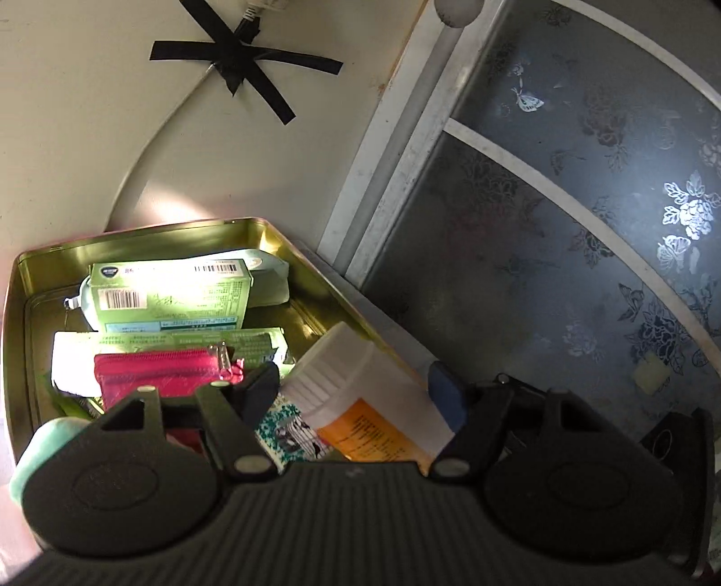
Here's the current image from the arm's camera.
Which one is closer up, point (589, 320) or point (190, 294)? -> The closer one is point (190, 294).
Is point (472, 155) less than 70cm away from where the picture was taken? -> yes
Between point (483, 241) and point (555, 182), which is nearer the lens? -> Point (555, 182).
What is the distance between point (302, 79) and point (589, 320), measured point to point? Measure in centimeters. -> approx 48.3cm
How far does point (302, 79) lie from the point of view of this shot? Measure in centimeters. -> I'd estimate 33.1cm.
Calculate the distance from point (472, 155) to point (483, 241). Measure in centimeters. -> That's roughly 12.7cm.
